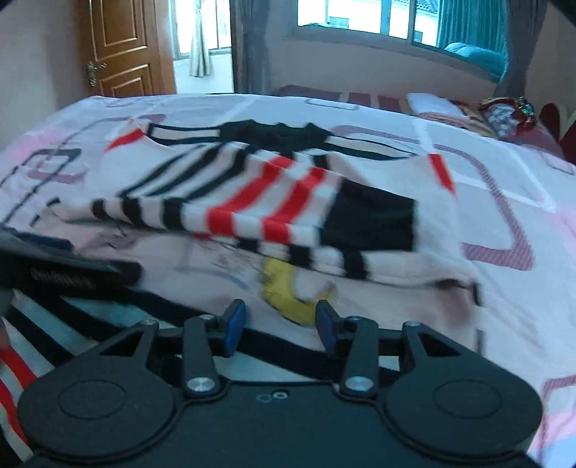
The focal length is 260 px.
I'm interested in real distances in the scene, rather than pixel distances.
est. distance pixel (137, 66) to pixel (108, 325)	227 centimetres
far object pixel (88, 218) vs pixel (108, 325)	Pixel (88, 218)
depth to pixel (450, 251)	17 centimetres
